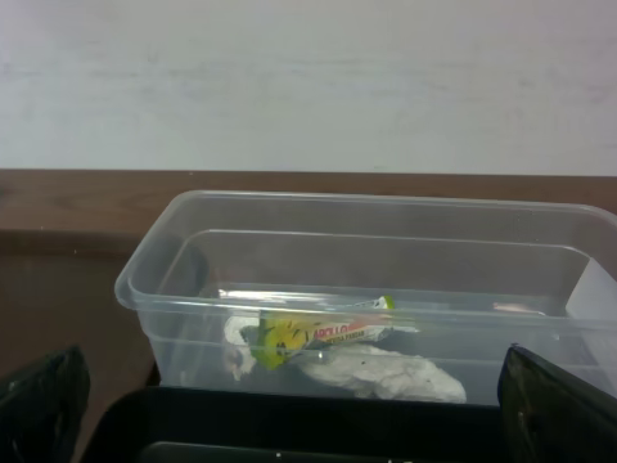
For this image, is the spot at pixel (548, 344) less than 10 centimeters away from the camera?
No.
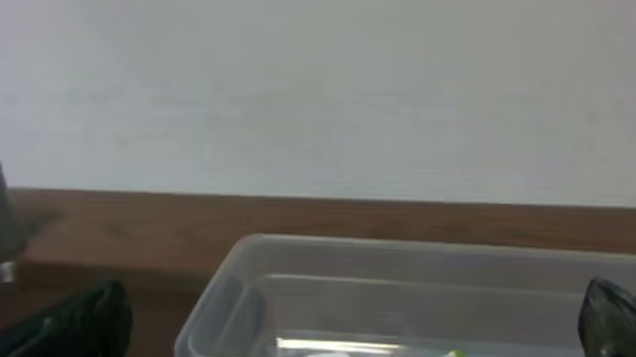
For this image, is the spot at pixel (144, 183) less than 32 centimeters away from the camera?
No.
